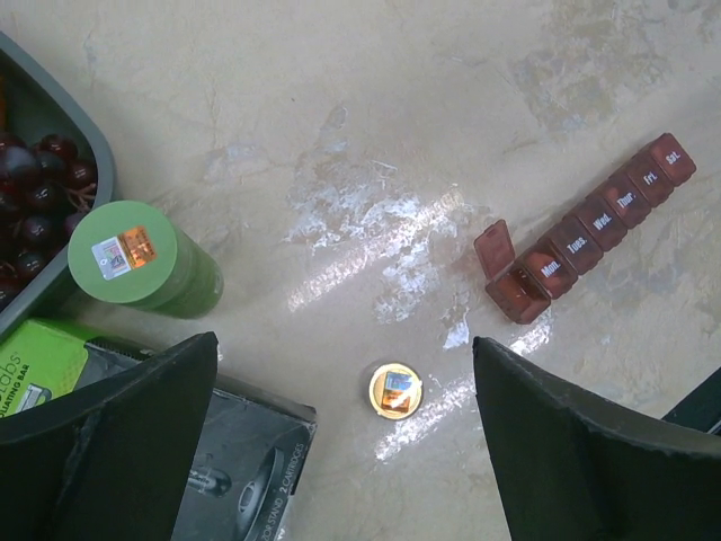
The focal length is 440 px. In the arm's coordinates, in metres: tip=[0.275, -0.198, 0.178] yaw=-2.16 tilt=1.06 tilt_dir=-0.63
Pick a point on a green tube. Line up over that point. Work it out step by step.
Green tube: pixel (131, 259)
Spot straight below the gripper: (333, 358)
Offset right in the image ≈ -0.096 m
Offset up in the image ≈ 0.041 m
Image right, in the arm's axes = (cos(yaw), sin(yaw)) = (cos(-2.16), sin(-2.16)) = (-0.556, -0.831)
Image up, in the arm's axes = (-sin(yaw), cos(yaw)) = (0.831, -0.556)
Move = offset right · image right + offset up · image up = -0.096 · (-0.556, -0.831) + 0.041 · (0.831, -0.556) = (0.087, 0.057) m
New position = tip + move = (0.275, -0.198) + (0.087, 0.057) = (0.362, -0.141) m
Length of the move = √(0.087² + 0.057²) = 0.104 m
Lined up before moving (within 0.02 m)? 0.104 ≥ 0.02, so no
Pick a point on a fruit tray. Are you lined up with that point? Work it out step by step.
Fruit tray: pixel (41, 109)
Spot straight below the gripper: (333, 358)
Offset right in the image ≈ -0.203 m
Offset up in the image ≈ 0.166 m
Image right, in the arm's axes = (cos(yaw), sin(yaw)) = (cos(-2.16), sin(-2.16)) = (-0.556, -0.831)
Image up, in the arm's axes = (-sin(yaw), cos(yaw)) = (0.831, -0.556)
Move = offset right · image right + offset up · image up = -0.203 · (-0.556, -0.831) + 0.166 · (0.831, -0.556) = (0.251, 0.076) m
New position = tip + move = (0.275, -0.198) + (0.251, 0.076) = (0.526, -0.122) m
Length of the move = √(0.251² + 0.076²) = 0.262 m
Lined up (within 0.02 m)? 0.262 ≥ 0.02, so no
